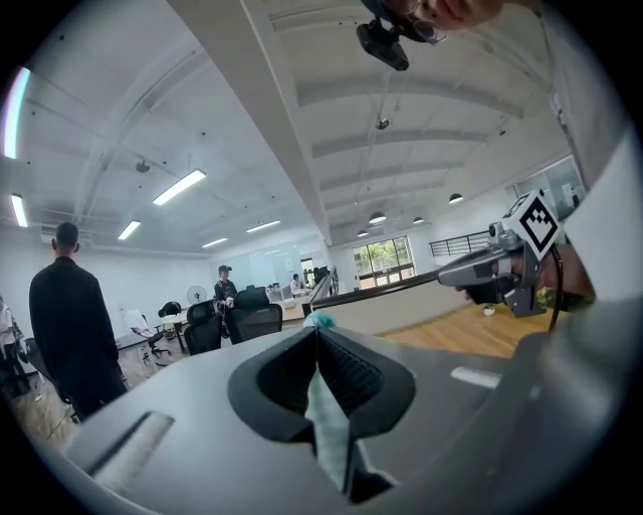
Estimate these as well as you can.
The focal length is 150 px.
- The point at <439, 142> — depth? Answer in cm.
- Looks like 301.6 centimetres.
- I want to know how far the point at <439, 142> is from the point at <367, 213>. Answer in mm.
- Best guess: 4031 millimetres.
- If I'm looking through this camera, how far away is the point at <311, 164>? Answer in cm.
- 350.4 centimetres, roughly.
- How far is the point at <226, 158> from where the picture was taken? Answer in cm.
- Its depth is about 252.7 centimetres.
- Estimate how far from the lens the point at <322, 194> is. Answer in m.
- About 5.026 metres from the camera.
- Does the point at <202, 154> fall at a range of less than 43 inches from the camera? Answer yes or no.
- No.
